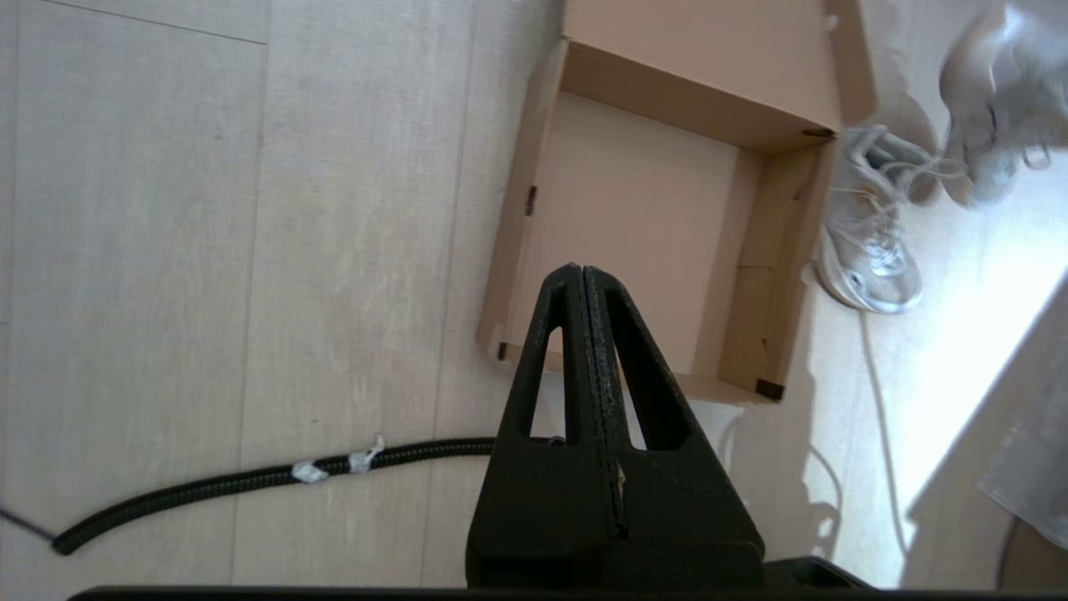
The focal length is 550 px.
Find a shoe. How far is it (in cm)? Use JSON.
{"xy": [865, 265], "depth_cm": 70.9}
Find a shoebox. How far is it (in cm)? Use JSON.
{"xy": [695, 94], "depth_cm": 57.2}
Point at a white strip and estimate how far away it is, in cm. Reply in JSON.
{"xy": [357, 457], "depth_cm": 58.8}
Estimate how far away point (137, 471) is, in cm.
54.7
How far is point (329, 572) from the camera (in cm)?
60.9
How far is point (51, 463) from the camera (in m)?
0.525
